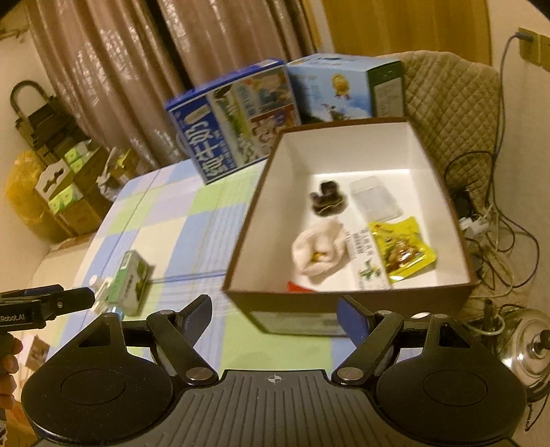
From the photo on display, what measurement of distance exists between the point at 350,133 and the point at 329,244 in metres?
0.230

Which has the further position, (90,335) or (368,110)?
(368,110)

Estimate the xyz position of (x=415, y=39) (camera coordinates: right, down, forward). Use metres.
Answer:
(0.372, -0.518, 0.446)

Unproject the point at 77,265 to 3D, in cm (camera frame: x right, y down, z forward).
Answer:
(-105.7, 15.1, 109.8)

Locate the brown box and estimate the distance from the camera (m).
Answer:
(286, 302), 0.242 m

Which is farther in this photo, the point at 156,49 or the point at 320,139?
the point at 156,49

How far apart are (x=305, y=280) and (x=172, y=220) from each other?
36.4cm

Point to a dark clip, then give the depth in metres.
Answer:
(326, 198), 0.423 metres

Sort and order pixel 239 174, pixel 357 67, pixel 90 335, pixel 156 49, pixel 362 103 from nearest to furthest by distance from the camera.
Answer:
pixel 90 335 < pixel 357 67 < pixel 362 103 < pixel 239 174 < pixel 156 49

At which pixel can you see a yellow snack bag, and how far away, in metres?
(400, 253), 0.330 metres

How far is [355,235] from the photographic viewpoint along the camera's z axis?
36.3cm

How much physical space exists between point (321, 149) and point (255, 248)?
26.2 centimetres

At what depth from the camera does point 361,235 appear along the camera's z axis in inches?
14.15

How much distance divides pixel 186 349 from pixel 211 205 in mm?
520

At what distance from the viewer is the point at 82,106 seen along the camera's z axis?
4.597 ft

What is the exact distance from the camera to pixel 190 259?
469 millimetres

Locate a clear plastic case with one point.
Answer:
(377, 202)

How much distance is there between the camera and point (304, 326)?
11.16 inches

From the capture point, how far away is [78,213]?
114.4 cm

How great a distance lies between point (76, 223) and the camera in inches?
47.28

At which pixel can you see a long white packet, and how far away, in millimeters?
[366,258], 332 millimeters

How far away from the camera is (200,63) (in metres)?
1.236
